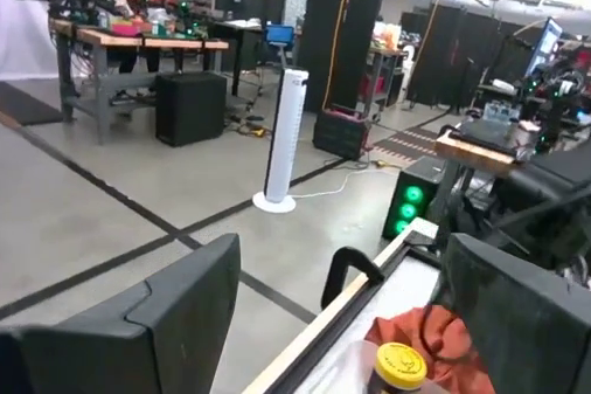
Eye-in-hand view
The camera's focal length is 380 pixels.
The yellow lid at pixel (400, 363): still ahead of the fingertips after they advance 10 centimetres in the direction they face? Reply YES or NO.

YES

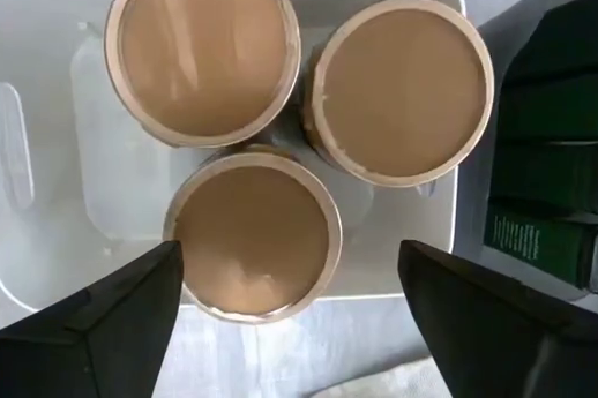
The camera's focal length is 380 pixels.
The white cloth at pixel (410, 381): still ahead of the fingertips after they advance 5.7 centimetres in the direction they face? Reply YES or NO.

YES

